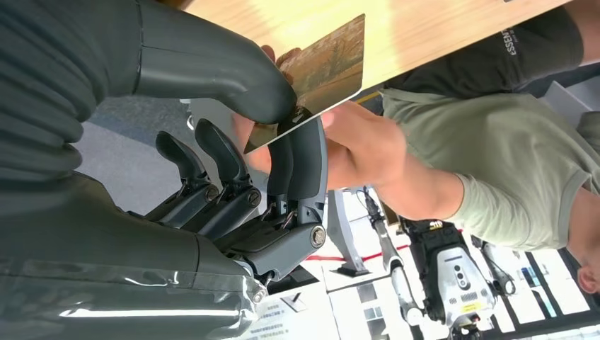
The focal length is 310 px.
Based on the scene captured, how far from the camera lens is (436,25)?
0.385 m

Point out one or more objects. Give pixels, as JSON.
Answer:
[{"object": "brown patterned card", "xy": [321, 71]}]
